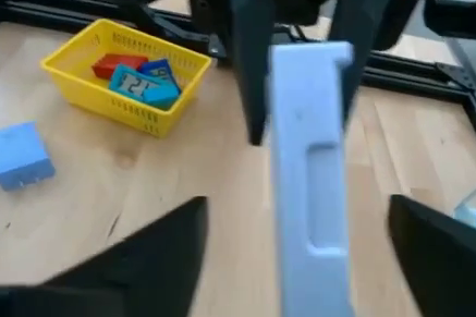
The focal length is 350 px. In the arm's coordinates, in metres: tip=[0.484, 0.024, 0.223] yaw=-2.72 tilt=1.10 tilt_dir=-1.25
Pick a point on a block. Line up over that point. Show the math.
Block: at (309, 154)
Where the gripper would land: (303, 212)
Gap right in the picture ≈ -0.009 m
Gap up in the picture ≈ -0.009 m (measured in the arm's xy plane; from this camera angle, the point appears above the landing spot)
Picture right, in the arm's axes = (cos(yaw), sin(yaw)) = (cos(-2.72), sin(-2.72)) = (-0.912, -0.409)
Picture up, in the arm's axes = (-sin(yaw), cos(yaw)) = (0.409, -0.912)
Move = gap right × picture right + gap up × picture up = -0.009 × (-0.912, -0.409) + (-0.009) × (0.409, -0.912) = (0.005, 0.012) m
Target = tip + move = (0.484, 0.024) + (0.005, 0.012) = (0.489, 0.036) m
Length of the move = √(0.005² + 0.012²) = 0.013 m
Lined up before the move (within 0.02 m)? 0.013 < 0.02, so yes
